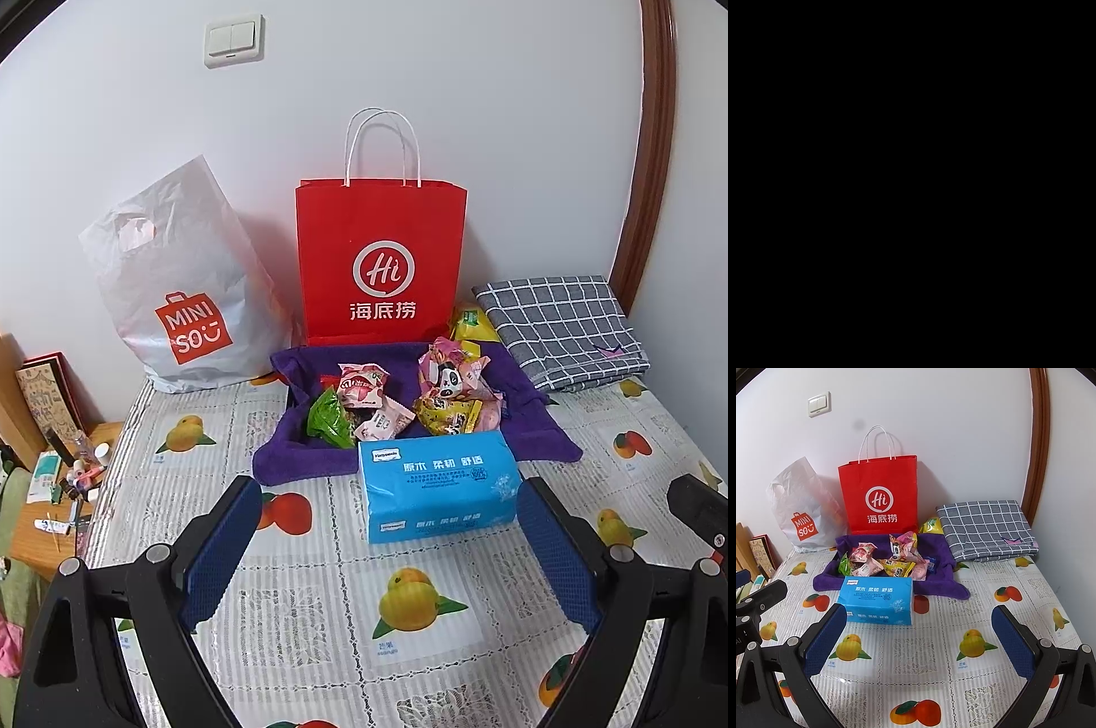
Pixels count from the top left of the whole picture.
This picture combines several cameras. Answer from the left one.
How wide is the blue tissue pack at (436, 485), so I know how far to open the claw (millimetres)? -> roughly 100 millimetres
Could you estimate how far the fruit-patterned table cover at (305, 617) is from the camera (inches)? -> Maybe 10 inches.
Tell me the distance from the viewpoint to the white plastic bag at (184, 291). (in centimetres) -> It's 37 centimetres away.
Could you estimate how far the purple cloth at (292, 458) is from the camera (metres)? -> 0.36 metres or so.
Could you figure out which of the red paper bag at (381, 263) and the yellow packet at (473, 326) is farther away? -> The yellow packet is farther.
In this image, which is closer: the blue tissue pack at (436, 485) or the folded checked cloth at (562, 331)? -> Should be the blue tissue pack.
